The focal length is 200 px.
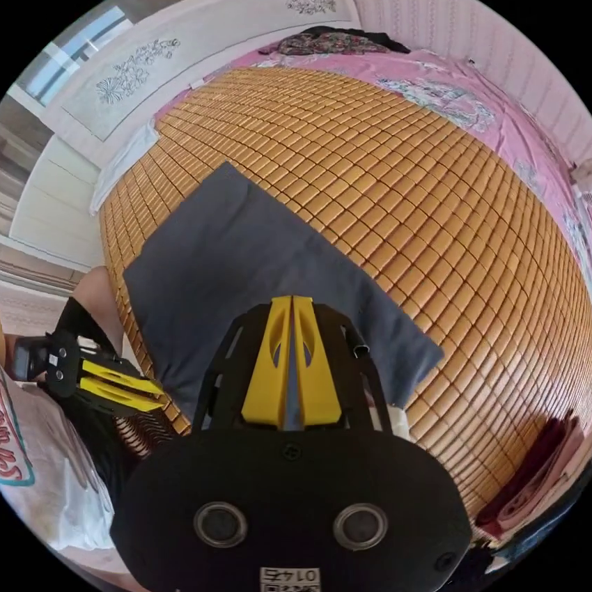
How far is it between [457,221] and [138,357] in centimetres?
58.6

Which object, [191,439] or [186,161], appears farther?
[186,161]

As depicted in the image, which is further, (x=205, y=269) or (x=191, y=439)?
(x=205, y=269)

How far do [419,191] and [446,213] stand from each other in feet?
0.173

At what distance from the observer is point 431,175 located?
0.241m

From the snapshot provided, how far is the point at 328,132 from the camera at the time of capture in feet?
0.955

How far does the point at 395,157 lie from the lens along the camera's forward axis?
259mm

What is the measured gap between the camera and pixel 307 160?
285 millimetres

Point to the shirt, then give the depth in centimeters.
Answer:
(236, 263), 26.3 centimeters

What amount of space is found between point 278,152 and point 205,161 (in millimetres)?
170

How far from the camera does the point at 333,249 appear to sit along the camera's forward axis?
0.245m

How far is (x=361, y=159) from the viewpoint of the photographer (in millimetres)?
268

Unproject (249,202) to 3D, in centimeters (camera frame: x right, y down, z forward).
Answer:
(-7.1, -14.5, 27.8)

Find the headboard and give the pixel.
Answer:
(187,40)

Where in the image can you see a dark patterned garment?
(333,40)

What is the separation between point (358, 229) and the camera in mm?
250

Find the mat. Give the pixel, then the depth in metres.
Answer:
[410,187], 0.245 metres

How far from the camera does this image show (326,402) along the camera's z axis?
0.061 metres

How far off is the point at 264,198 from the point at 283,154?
11.0 centimetres

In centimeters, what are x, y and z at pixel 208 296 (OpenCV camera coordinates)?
(-12.5, 0.0, 26.2)

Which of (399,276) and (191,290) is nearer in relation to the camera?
(399,276)
